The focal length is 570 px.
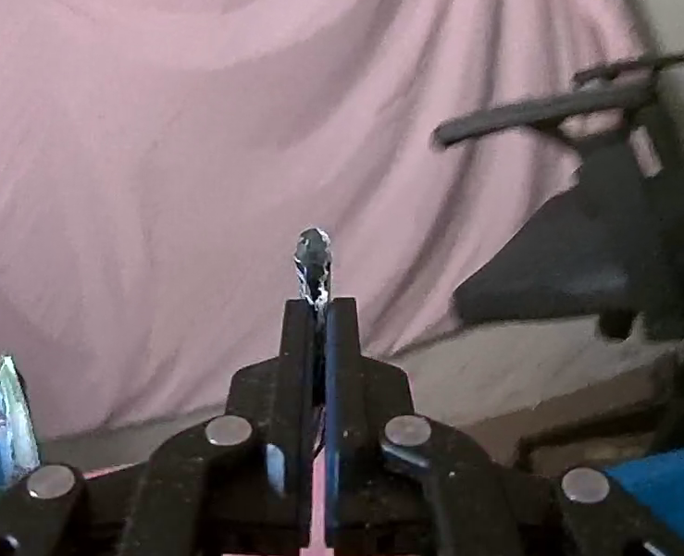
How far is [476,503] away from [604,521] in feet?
0.059

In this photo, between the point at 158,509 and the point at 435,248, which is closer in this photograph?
the point at 158,509

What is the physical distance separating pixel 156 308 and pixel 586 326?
3.242 feet

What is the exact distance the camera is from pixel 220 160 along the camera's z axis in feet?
3.860

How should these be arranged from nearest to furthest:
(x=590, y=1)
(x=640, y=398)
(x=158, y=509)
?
(x=158, y=509)
(x=590, y=1)
(x=640, y=398)

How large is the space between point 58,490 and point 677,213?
29.99 inches

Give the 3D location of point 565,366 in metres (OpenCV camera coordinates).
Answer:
(0.527, 0.225, 1.269)

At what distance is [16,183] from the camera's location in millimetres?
1205

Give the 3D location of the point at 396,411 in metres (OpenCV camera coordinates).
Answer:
(0.009, 0.023, 0.094)

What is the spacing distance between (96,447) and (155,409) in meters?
0.271

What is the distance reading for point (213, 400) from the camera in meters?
1.311

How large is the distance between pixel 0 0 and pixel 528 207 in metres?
1.367

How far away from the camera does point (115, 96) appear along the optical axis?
3.795 ft

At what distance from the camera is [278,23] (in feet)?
3.593

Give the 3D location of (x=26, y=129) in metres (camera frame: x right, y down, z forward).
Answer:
(-0.760, -0.333, 1.179)

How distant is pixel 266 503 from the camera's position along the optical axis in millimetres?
77

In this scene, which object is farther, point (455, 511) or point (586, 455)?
point (586, 455)

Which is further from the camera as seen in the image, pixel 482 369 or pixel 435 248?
pixel 482 369

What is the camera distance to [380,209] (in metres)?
1.163

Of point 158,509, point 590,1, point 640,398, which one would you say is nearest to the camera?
point 158,509

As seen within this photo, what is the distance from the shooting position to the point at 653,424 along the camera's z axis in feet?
2.761

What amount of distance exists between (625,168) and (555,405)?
0.911 metres

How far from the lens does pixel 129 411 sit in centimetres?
132.9
